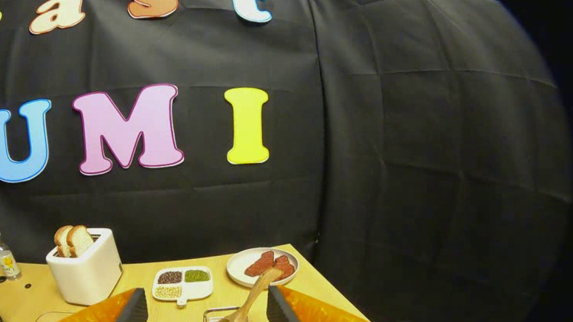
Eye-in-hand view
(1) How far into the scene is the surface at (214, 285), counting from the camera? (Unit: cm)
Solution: The surface at (214, 285) sits about 55.9 centimeters away.
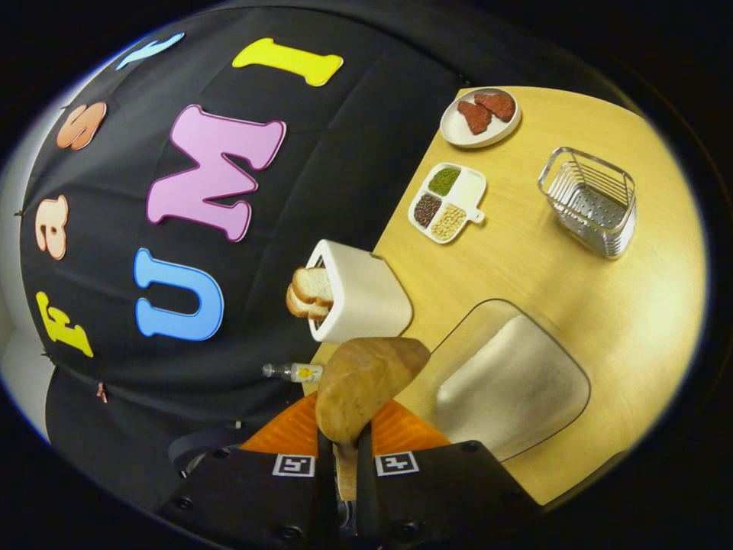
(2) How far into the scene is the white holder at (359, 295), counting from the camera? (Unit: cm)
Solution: The white holder at (359, 295) sits about 38.6 centimeters away.
